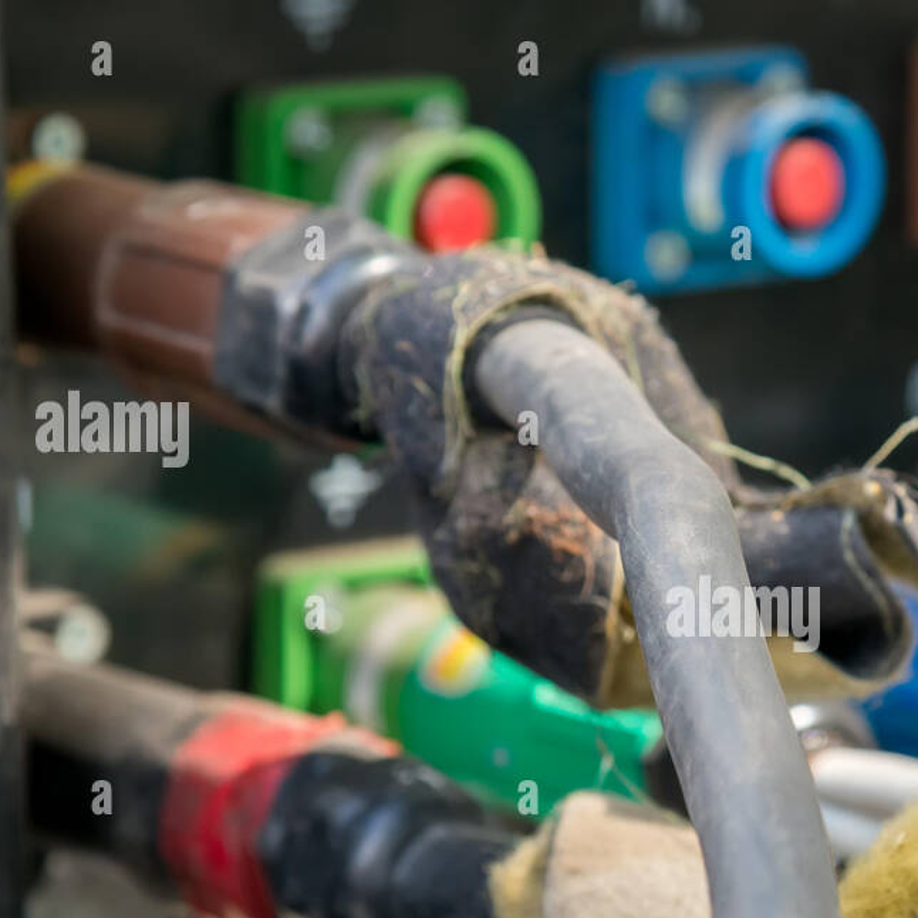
Question: What depth does the camera see the black connector coupling at column 301, row 316 at?
Answer: 832 millimetres, roughly.

Question: What is the real-world size of the green socket panel at column 378, row 149 at its longest?
Answer: Best guess, 78 millimetres.

Question: The green cable connector at column 435, row 681 is how far from the black connector coupling at column 301, row 316?
Answer: My estimate is 182 millimetres.

Question: How far is the green socket panel at column 378, row 149 from me, looking through this camera?
Answer: 985 millimetres or so.

